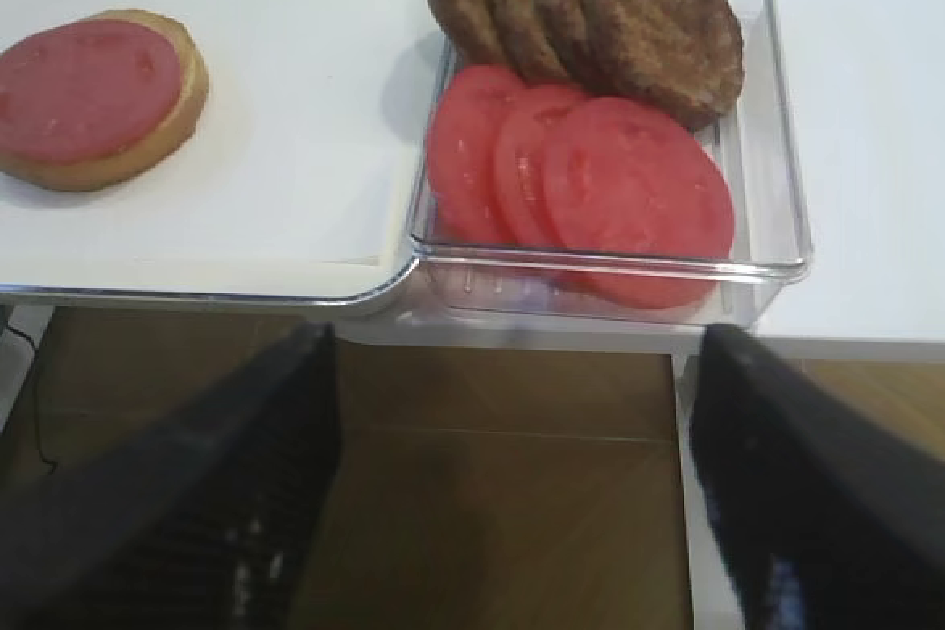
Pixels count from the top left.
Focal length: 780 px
Q1. how far sideways is the red disc at column 87, row 86 from the tool tip
[1] 18.0 cm right [2] 18.0 cm left
A1. 2

Q2. Report the distance the red disc at column 87, row 86 lies ahead of the fingertips along the gripper's heading.
[1] 43.7 cm [2] 22.8 cm [3] 11.9 cm
A2. 2

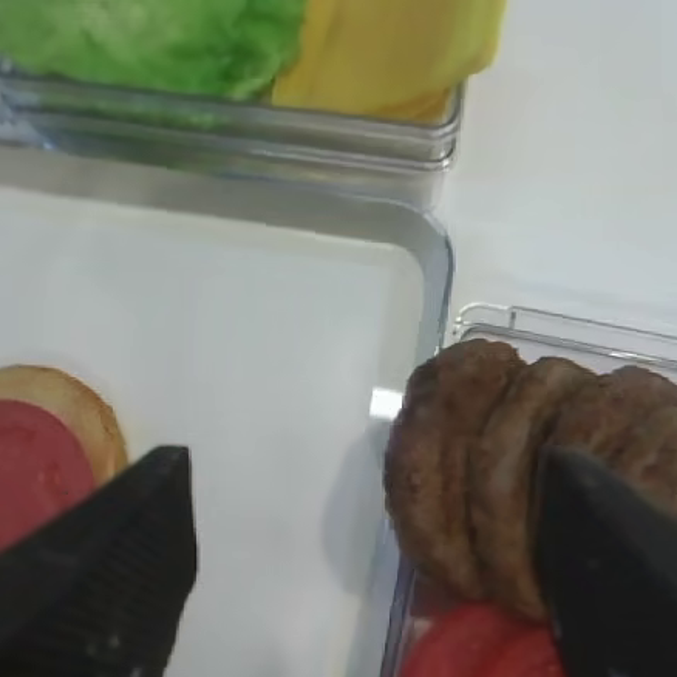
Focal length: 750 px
Q3. how far sideways is the dark brown meat patty at column 597, row 421 from the tool tip
[1] 7.4 cm left [2] 7.4 cm right
A3. 2

Q4. Report the distance the dark brown meat patty at column 597, row 421 lies ahead of the fingertips along the gripper's heading.
[1] 11.0 cm [2] 111.0 cm [3] 51.3 cm [4] 23.7 cm
A4. 1

